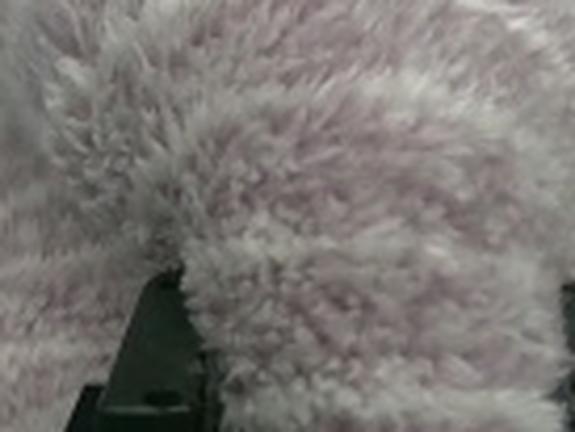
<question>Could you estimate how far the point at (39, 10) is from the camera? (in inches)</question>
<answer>Around 3.6 in.</answer>
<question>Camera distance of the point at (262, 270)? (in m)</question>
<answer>Around 0.073 m.</answer>
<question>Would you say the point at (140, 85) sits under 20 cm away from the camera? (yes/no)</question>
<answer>Yes.</answer>
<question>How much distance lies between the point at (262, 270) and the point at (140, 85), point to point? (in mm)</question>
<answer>Around 23 mm.</answer>
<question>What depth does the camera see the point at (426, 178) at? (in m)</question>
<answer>Around 0.074 m.</answer>
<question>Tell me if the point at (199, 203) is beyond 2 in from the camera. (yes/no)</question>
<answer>Yes.</answer>
